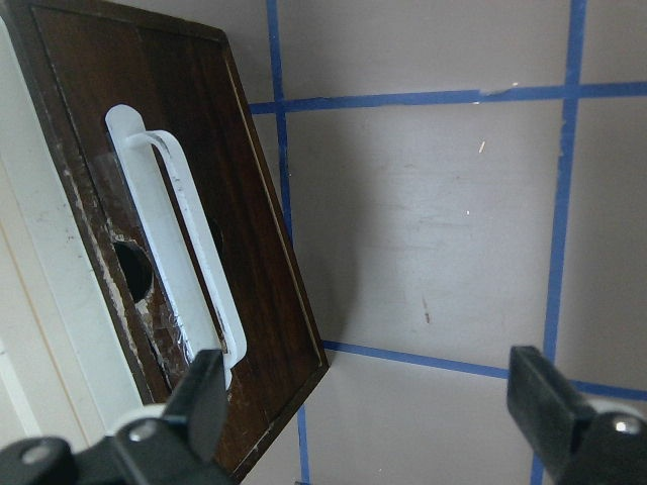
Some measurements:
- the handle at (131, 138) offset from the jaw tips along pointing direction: 15.0 cm
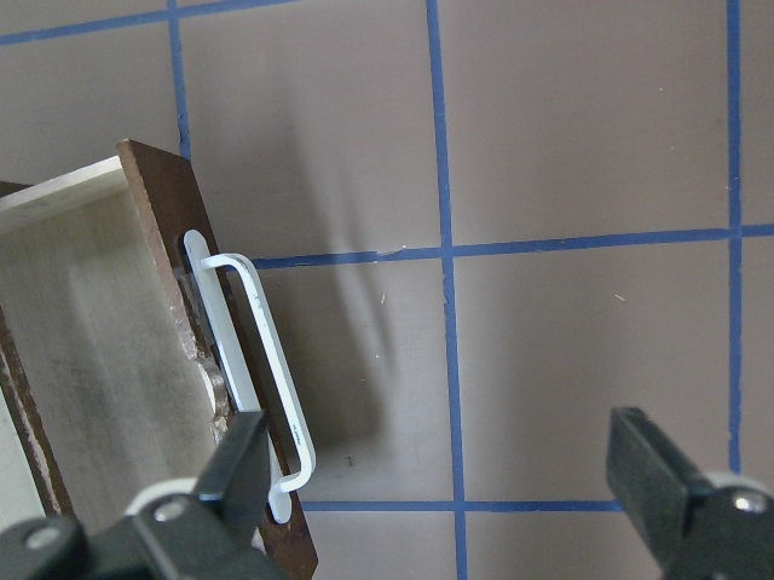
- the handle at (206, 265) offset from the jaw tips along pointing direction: 21.2 cm
